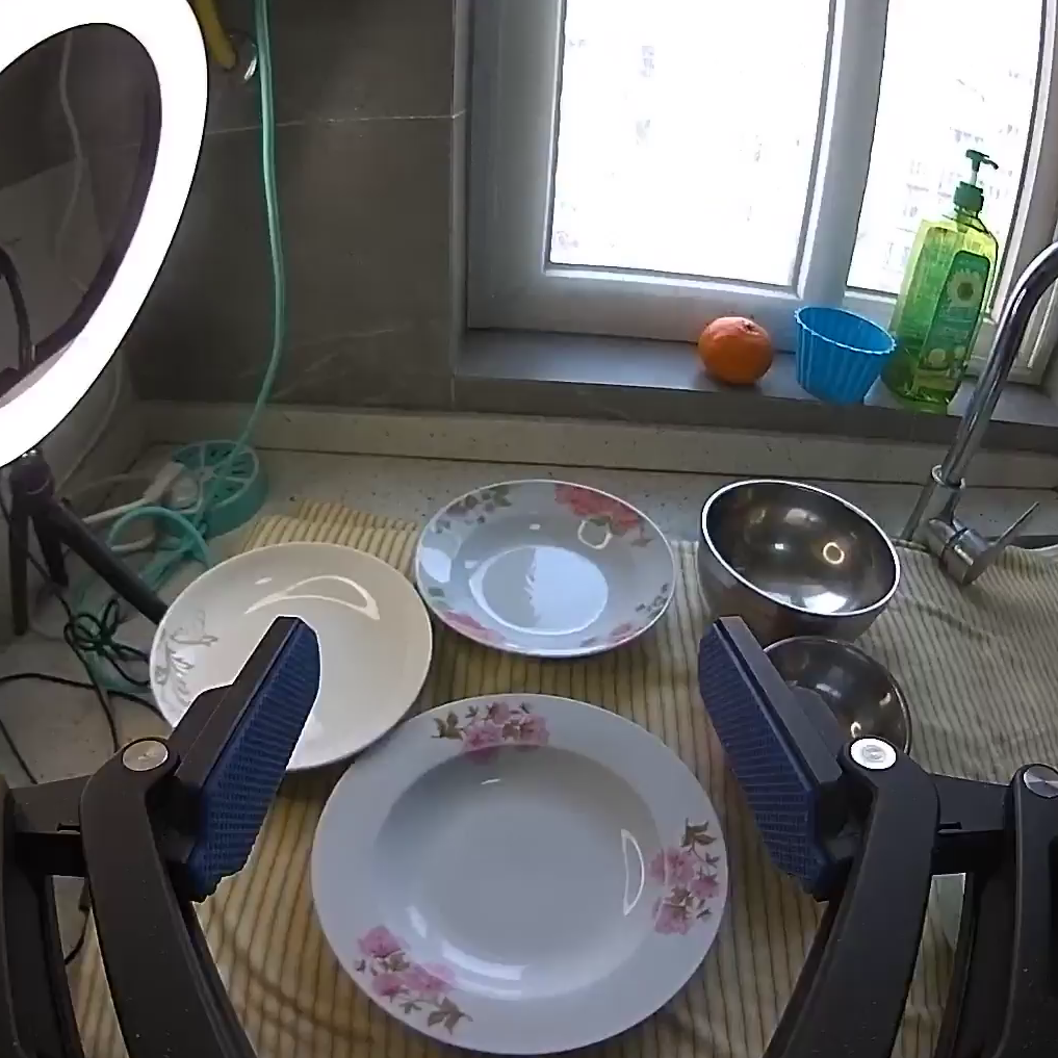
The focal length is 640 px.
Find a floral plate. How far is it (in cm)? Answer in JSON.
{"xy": [530, 565], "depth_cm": 46.6}
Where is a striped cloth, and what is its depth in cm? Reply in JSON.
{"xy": [263, 964], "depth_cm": 22.4}
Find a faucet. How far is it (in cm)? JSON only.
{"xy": [957, 546], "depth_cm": 44.7}
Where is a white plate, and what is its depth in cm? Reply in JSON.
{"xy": [523, 875], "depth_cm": 27.0}
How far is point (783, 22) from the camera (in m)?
0.515
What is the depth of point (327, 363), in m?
0.598
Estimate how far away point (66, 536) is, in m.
0.342
